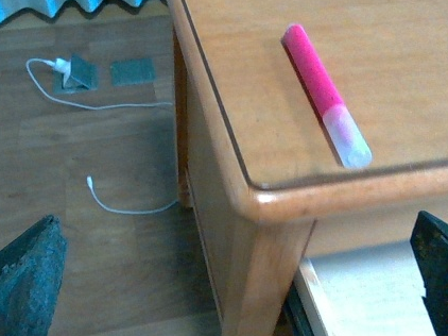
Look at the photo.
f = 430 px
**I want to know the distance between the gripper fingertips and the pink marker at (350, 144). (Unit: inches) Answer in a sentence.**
Measured from the fingertips, the pink marker is 6.2 in away.

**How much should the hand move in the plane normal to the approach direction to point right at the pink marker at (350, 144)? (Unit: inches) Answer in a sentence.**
The alignment correction needed for the pink marker at (350, 144) in the end effector's frame is 3.2 in to the right and 1.8 in down.

